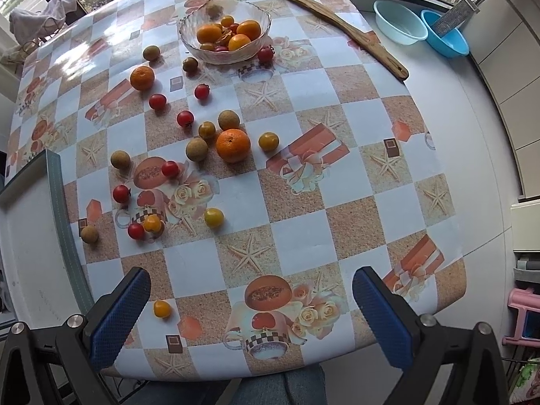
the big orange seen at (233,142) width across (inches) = 1.5
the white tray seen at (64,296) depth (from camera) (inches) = 10.4
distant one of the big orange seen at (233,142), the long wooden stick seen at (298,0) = long wooden stick
